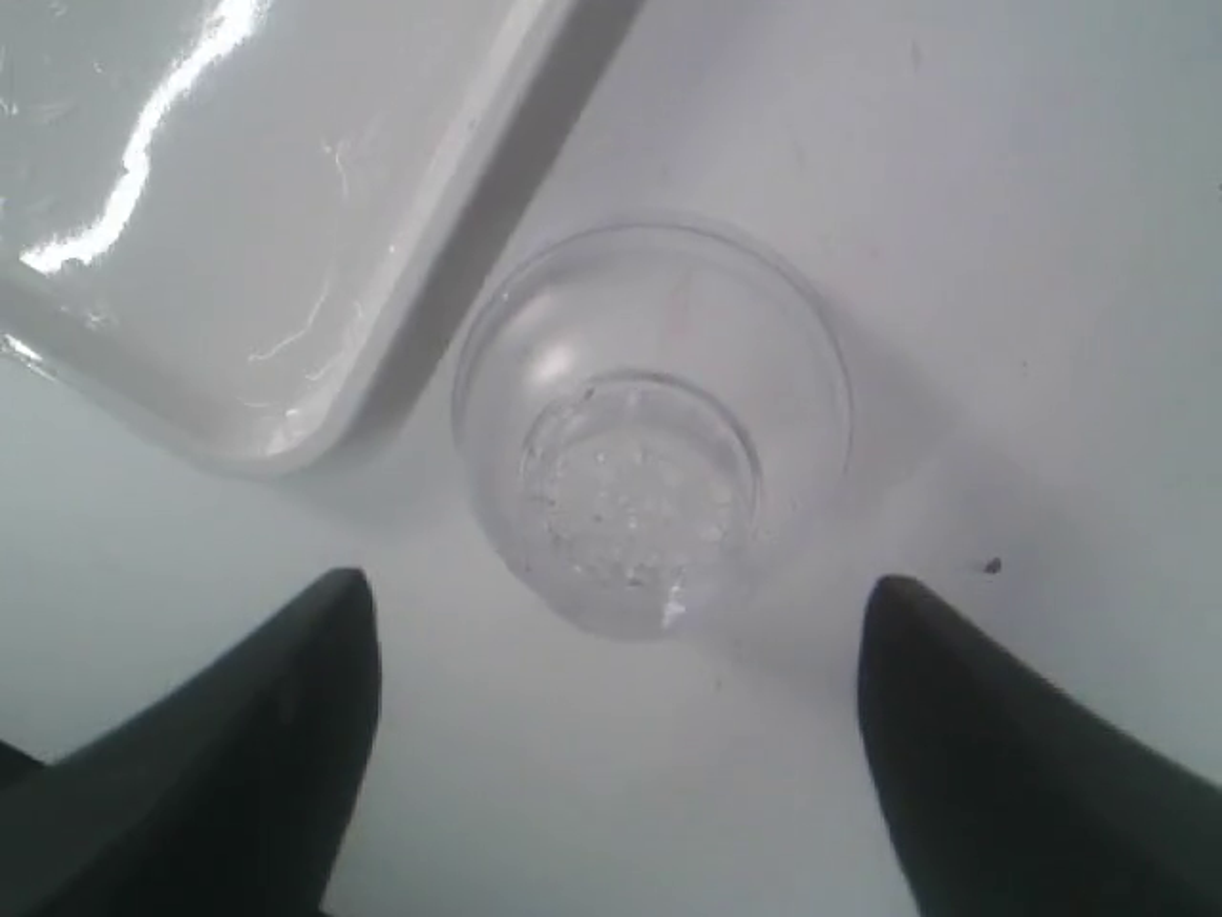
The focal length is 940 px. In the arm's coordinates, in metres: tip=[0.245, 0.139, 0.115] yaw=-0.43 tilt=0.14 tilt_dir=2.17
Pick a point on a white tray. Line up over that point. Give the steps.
White tray: pixel (239, 180)
Going straight down, the gripper lands at: (660, 442)
Error right in the image ≈ -0.096 m
Error up in the image ≈ 0.055 m
Image right, in the arm's axes = (cos(yaw), sin(yaw)) = (cos(-0.43), sin(-0.43)) = (0.909, -0.417)
Image up, in the arm's axes = (-sin(yaw), cos(yaw)) = (0.417, 0.909)
Move = error right × image right + error up × image up = -0.096 × (0.909, -0.417) + 0.055 × (0.417, 0.909) = (-0.064, 0.090) m
Target = tip + move = (0.245, 0.139) + (-0.064, 0.090) = (0.181, 0.229) m
Length of the move = √((-0.064)² + 0.090²) = 0.110 m
Lined up before the move (within 0.02 m)? 0.110 ≥ 0.02, so no
